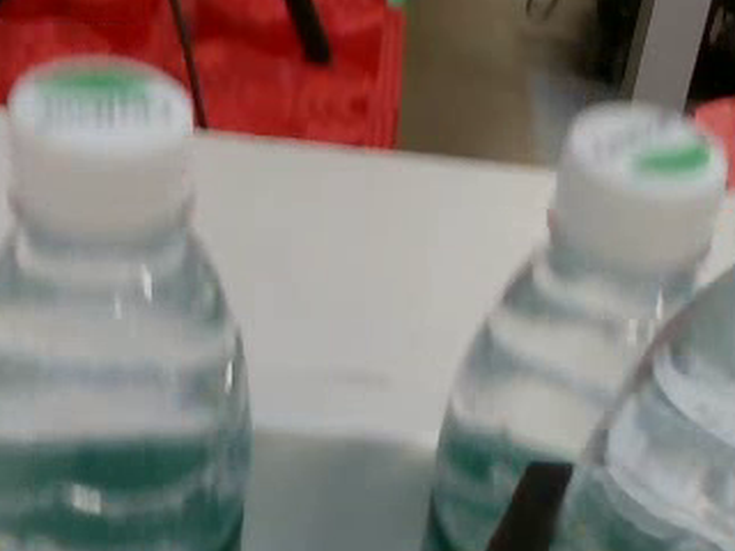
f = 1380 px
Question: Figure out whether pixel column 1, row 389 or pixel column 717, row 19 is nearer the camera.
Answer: pixel column 1, row 389

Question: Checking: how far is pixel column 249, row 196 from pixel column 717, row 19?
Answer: 134.7 cm

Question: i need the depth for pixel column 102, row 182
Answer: 24.0 cm

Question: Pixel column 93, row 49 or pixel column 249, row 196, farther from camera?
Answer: pixel column 93, row 49

